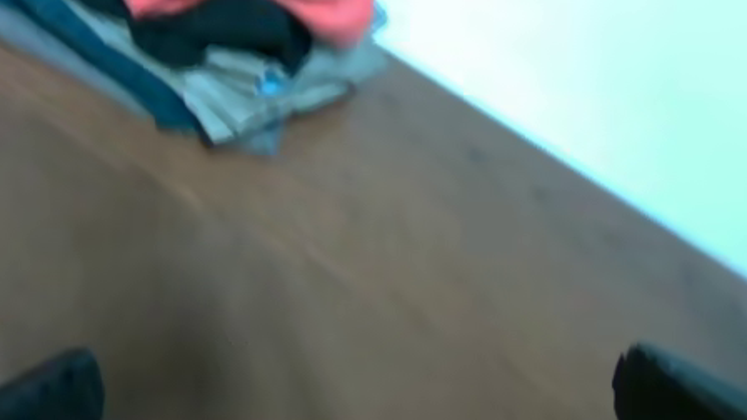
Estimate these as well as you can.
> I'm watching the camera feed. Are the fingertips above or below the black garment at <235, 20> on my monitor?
The fingertips appear below the black garment at <235, 20> in the photo.
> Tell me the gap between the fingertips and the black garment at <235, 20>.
About 32.3 centimetres straight-line.
